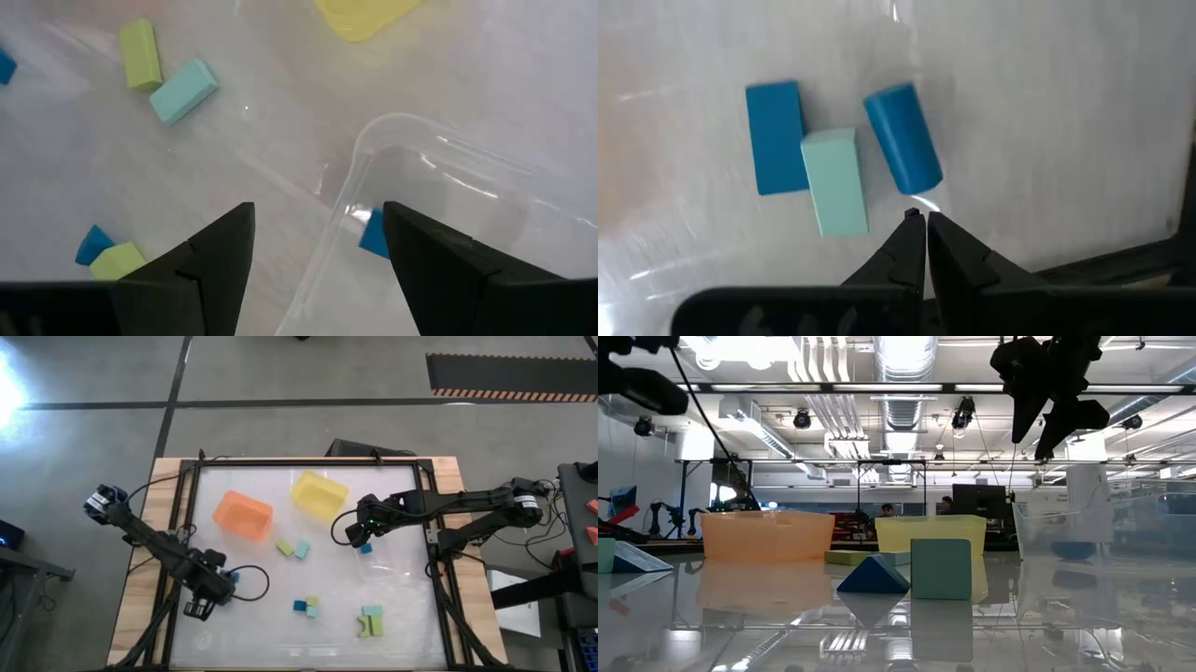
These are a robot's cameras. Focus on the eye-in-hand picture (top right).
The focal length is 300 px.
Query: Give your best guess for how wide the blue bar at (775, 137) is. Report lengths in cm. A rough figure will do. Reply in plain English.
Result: The width of the blue bar at (775, 137) is 3 centimetres.
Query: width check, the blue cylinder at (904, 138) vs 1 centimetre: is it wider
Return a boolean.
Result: True
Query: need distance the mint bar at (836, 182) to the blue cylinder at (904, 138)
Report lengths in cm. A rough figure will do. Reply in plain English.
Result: A string stretched from the mint bar at (836, 182) to the blue cylinder at (904, 138) would measure 4 centimetres.
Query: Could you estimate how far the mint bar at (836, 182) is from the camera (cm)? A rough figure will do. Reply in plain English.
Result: The camera is separated from the mint bar at (836, 182) by 17 centimetres.
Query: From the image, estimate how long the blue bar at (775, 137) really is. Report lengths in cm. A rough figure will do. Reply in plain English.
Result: At full length, the blue bar at (775, 137) measures close to 6 centimetres.
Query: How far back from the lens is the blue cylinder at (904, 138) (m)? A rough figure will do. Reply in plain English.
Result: The range from the camera to the blue cylinder at (904, 138) is 0.16 metres.
